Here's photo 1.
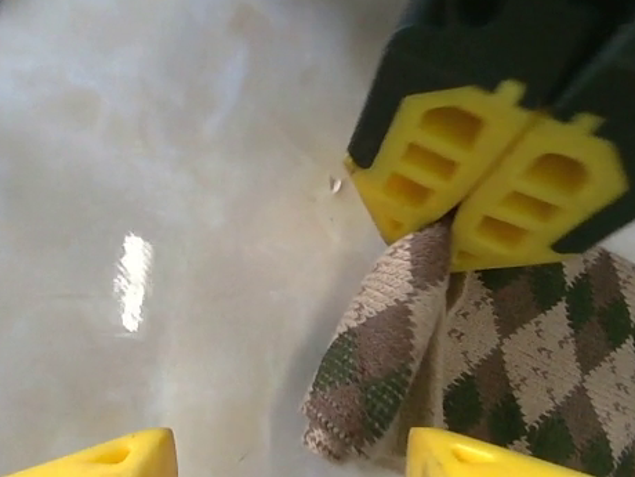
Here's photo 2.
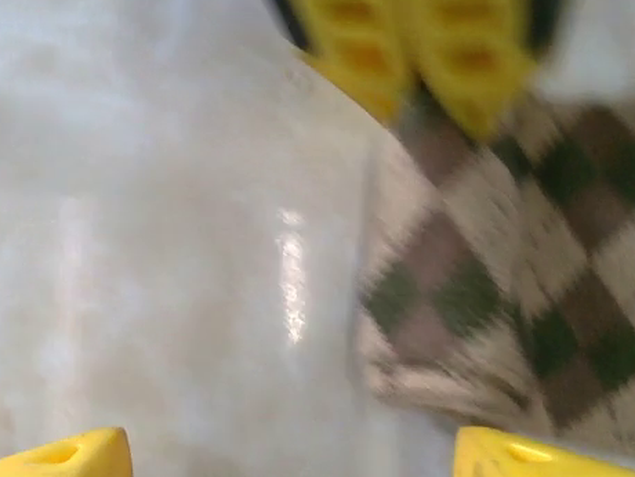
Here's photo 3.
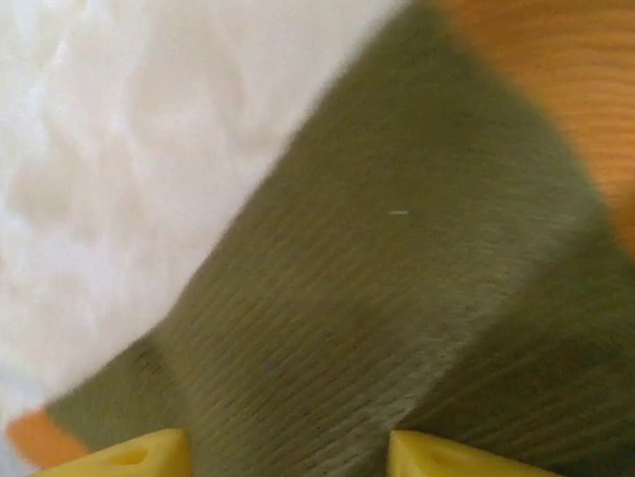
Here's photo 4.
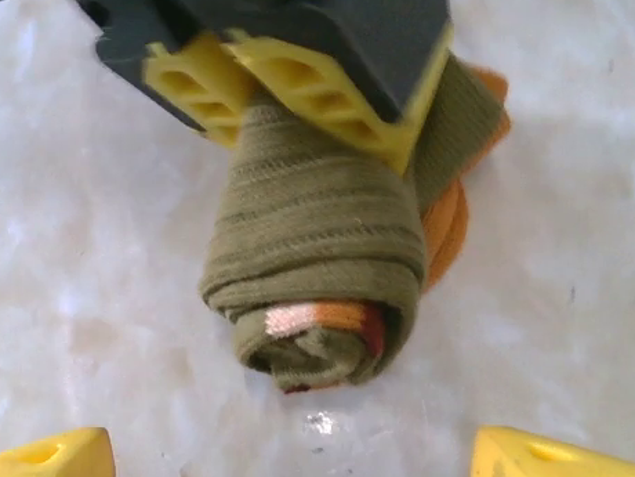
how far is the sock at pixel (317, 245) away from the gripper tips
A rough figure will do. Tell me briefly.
About 4 cm.
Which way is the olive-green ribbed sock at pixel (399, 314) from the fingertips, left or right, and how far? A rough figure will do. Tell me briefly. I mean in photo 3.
About 2 cm to the right, I think.
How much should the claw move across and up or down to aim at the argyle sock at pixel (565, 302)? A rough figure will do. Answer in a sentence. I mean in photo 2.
6 cm to the right and 1 cm up should do it.
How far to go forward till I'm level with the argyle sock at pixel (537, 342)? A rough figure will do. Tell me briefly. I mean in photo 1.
Approx. 5 cm.
